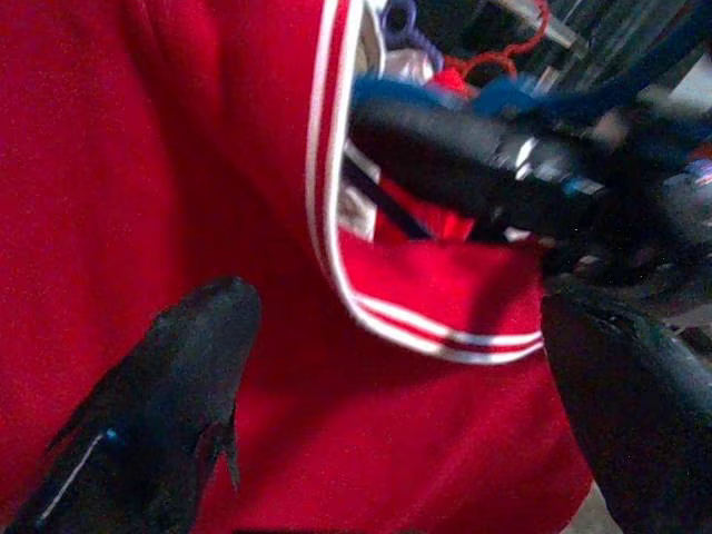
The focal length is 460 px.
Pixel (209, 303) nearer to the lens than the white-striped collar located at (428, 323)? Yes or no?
yes
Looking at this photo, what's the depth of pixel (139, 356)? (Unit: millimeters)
67
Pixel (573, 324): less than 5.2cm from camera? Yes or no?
no
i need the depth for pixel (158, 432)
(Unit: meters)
0.061
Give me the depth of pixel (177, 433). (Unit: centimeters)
6.5
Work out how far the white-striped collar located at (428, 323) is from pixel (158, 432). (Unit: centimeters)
10.4
